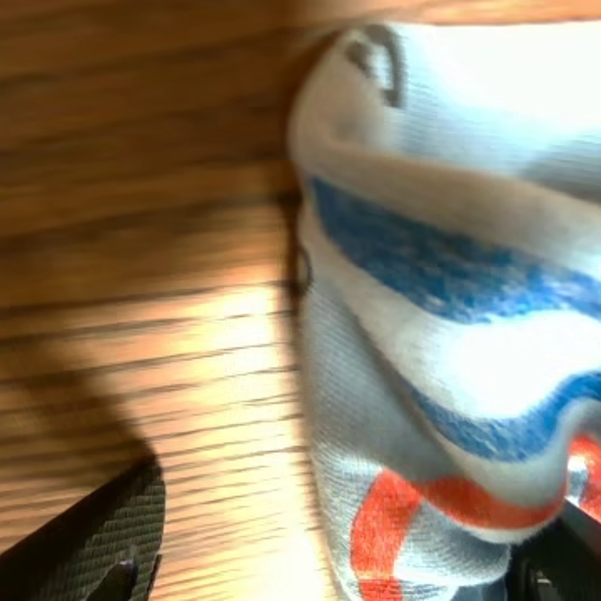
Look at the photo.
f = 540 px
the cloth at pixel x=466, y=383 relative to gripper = Right by 1.8 centimetres, up by 3.2 centimetres and back by 1.3 centimetres
